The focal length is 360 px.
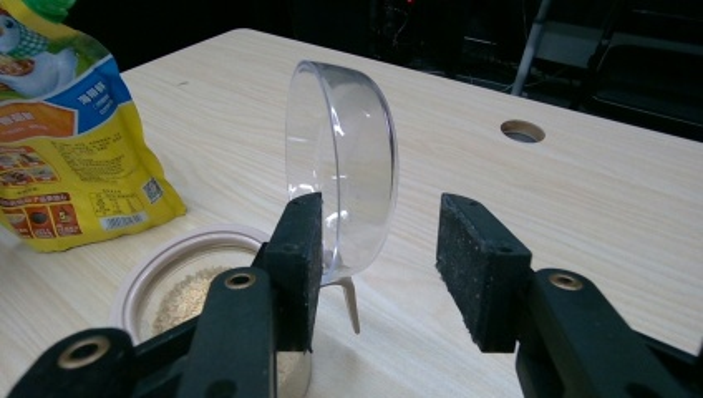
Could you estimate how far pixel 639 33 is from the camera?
100.7 cm

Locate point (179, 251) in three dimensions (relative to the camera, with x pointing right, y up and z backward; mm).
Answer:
(-84, -25, -178)

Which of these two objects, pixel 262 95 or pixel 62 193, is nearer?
pixel 62 193

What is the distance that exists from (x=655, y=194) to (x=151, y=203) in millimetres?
461

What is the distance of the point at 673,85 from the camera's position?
951 millimetres

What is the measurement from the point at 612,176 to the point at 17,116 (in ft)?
1.627

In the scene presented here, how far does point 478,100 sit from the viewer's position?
47.9 cm

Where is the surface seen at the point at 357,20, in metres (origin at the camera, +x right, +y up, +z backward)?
(0.031, 0.779, -1.557)

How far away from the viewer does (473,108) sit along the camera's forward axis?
1.514 feet

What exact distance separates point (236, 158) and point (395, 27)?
1828 millimetres

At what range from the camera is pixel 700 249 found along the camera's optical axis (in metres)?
0.296

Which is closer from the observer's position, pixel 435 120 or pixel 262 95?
pixel 435 120

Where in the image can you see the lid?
(345, 191)

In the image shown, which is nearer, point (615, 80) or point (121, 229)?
point (121, 229)

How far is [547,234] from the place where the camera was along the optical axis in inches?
12.06

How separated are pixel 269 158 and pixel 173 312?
233 millimetres

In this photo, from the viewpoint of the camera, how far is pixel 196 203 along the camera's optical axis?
33.4 cm

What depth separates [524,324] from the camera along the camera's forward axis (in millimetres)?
73
